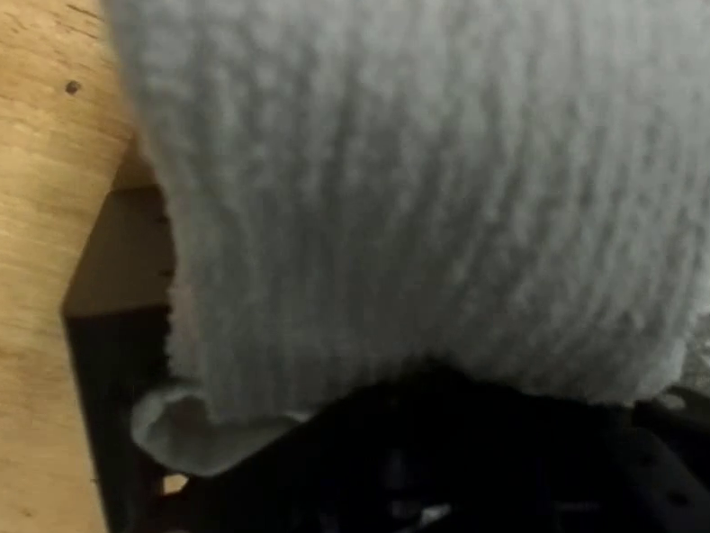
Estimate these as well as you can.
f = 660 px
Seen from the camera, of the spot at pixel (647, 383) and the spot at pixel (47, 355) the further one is the spot at pixel (47, 355).
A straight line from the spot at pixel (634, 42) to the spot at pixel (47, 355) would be 8.6 in long.
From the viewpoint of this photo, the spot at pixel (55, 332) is 9.3 in away.
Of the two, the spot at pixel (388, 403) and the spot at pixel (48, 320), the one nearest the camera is the spot at pixel (388, 403).
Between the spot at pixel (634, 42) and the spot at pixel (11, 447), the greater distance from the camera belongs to the spot at pixel (11, 447).
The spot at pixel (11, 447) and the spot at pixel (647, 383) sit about 8.8 in from each other.
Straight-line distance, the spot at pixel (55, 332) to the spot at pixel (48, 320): 0.2 in.
